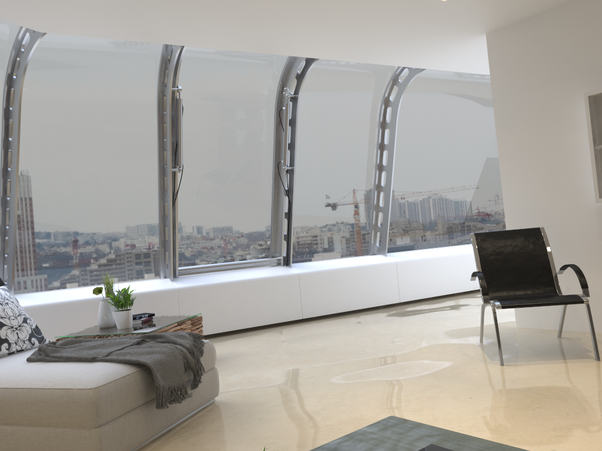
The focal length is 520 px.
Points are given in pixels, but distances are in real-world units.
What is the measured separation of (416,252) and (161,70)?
4397 mm

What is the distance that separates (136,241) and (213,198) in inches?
40.8

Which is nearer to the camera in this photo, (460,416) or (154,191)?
(460,416)

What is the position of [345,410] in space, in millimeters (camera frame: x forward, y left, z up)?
(3076, -265, -1091)

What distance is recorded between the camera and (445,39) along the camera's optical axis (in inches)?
205

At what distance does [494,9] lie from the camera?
15.0 feet

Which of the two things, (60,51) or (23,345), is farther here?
(60,51)

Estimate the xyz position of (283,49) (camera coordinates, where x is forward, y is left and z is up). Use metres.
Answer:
(5.08, 0.17, 1.72)

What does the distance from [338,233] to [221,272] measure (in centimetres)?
181

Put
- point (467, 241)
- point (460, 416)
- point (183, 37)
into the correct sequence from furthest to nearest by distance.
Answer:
point (467, 241) > point (183, 37) > point (460, 416)

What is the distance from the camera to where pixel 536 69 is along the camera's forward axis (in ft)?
15.8

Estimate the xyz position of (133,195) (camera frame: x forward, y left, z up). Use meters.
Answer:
(5.94, 1.91, 0.35)

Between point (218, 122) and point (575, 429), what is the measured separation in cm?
491

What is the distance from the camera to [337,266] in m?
6.92

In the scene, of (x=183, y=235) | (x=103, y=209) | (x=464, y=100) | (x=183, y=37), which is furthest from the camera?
(x=464, y=100)

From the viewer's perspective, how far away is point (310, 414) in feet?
10.0

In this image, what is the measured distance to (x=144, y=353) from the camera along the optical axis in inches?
116

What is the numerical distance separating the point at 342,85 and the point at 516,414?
4.95 meters

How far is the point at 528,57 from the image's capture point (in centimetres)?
485

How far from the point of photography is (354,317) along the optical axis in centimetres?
665

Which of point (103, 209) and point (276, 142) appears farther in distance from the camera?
point (276, 142)

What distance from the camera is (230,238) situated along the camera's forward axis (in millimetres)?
6613

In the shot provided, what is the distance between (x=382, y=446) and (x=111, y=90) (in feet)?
15.3
